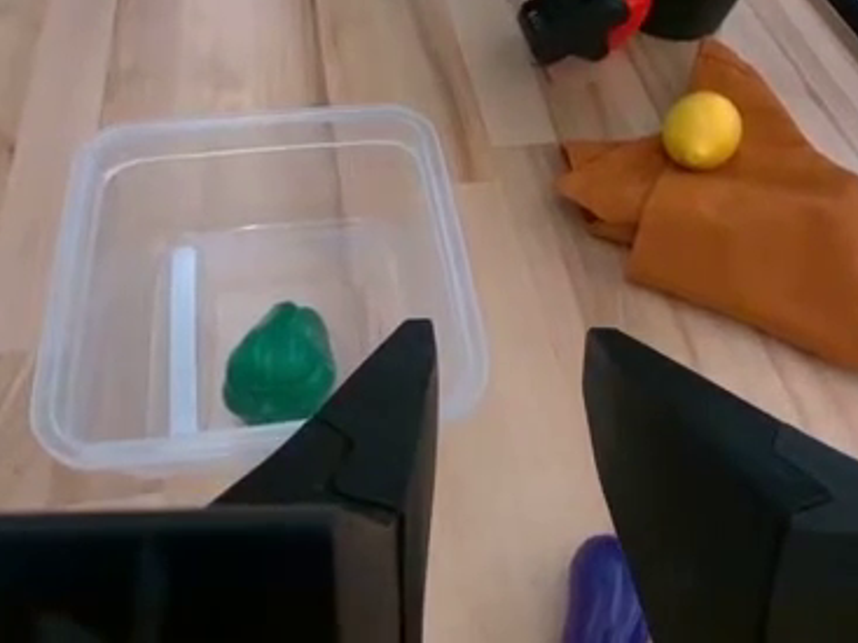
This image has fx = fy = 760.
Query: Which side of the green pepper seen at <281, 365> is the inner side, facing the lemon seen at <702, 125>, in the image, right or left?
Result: right
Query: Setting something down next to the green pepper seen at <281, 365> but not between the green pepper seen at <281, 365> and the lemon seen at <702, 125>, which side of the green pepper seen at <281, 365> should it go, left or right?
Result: left
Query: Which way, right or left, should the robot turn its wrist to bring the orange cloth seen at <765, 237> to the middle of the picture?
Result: right
